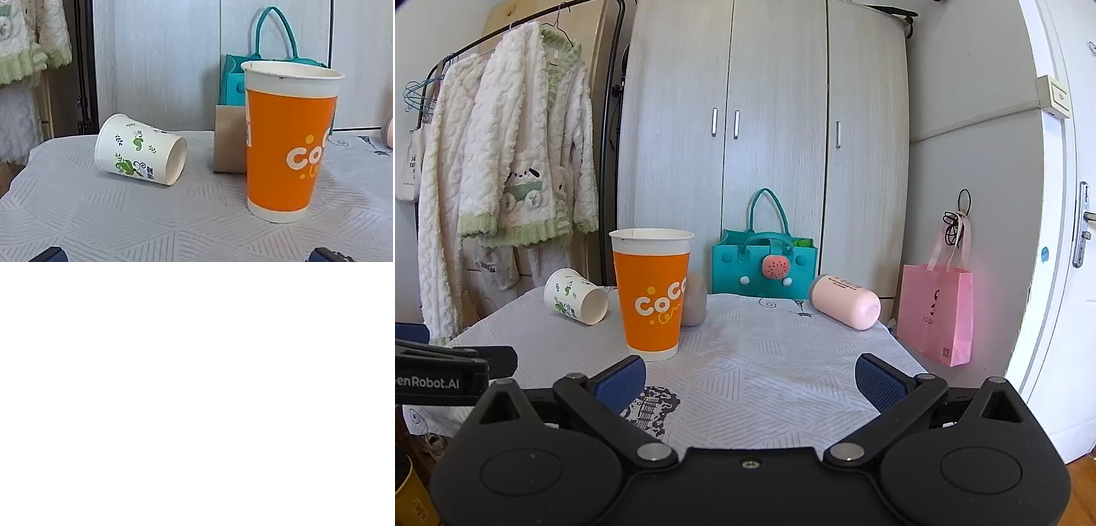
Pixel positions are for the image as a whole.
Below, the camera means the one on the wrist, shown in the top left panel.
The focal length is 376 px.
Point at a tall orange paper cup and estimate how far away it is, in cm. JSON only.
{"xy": [288, 142], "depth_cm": 29.2}
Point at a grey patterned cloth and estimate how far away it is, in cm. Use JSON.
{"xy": [180, 245], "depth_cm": 29.3}
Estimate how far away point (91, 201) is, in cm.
35.9
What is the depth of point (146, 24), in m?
0.951
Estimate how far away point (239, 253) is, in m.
0.283
